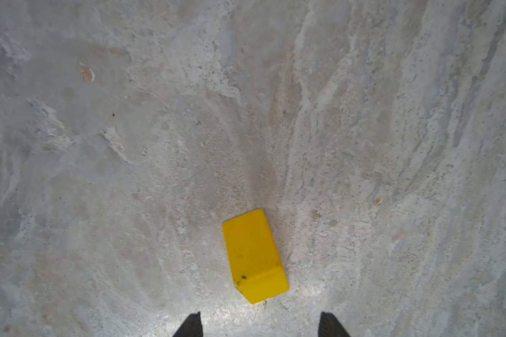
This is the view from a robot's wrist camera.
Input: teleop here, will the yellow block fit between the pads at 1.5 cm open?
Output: no
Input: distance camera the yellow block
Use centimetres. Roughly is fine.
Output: roughly 14 cm
